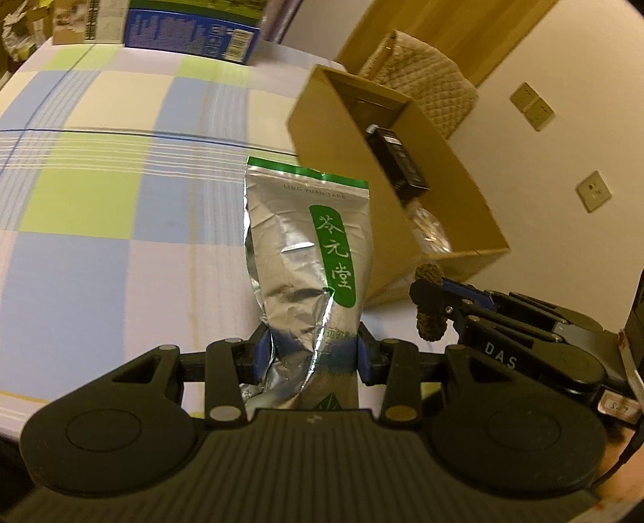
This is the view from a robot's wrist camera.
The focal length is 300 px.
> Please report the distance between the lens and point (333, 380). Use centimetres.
roughly 12.0 centimetres
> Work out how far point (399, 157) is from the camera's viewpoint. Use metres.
roughly 0.437 metres
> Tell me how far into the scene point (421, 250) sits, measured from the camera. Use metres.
roughly 0.261 metres
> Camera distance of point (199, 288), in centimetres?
roughly 28.9 centimetres
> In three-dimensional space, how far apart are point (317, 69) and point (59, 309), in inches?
roughly 17.7 inches
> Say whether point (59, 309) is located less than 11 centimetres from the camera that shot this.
no
